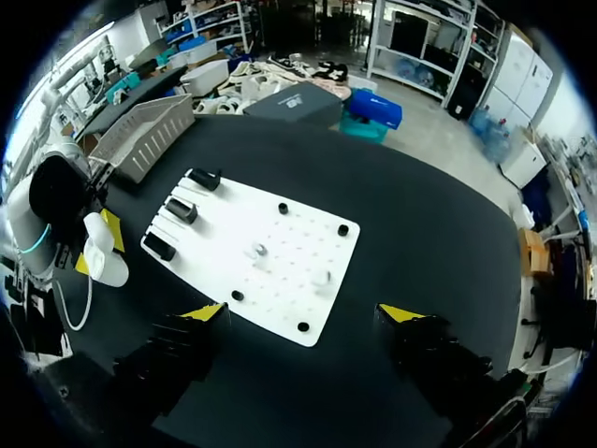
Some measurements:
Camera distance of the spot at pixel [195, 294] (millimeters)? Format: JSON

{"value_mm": 216}

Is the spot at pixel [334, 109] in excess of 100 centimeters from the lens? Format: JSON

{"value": false}

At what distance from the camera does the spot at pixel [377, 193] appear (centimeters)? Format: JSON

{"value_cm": 27.5}

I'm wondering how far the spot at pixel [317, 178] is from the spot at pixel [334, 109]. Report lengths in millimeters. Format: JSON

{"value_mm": 536}

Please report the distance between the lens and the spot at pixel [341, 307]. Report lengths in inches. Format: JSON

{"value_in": 8.1}

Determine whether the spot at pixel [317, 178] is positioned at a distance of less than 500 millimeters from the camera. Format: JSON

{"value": true}

